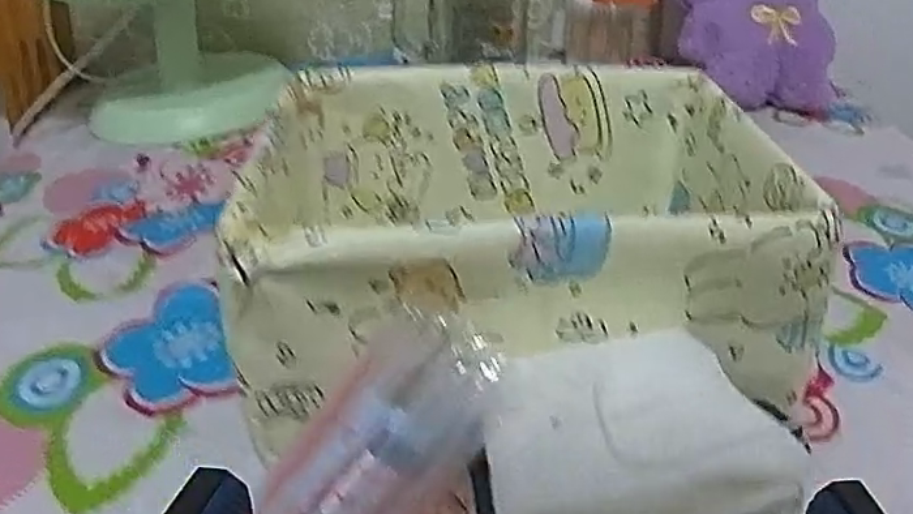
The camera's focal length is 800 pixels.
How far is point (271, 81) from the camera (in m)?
0.595
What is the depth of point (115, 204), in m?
0.450
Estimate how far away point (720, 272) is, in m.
0.243
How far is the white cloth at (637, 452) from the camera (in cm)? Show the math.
True span ≈ 7.2 cm
Edge pixels: (492, 477), (784, 428)
Span in pixels = √((784 - 492)² + (477 - 428)²) = 296 px
Distance = focal length · true span / span in pixels = 800 · 7.2 / 296 = 19.5 cm
